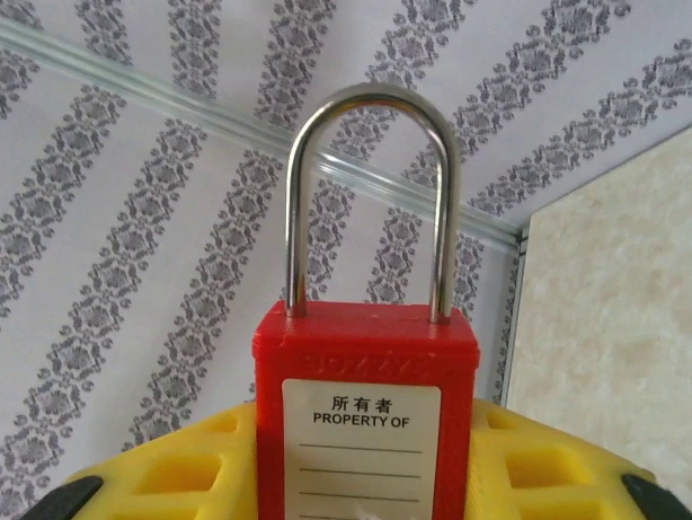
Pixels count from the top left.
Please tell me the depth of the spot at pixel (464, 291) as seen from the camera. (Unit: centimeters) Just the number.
80.4

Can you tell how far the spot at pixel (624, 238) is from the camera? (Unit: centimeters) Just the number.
56.2

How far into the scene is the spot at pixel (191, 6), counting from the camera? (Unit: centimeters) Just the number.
56.1

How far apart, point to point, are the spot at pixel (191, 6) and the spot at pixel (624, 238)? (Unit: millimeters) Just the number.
629

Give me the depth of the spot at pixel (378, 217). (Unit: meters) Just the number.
0.794

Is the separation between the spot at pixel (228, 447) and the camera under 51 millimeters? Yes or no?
no

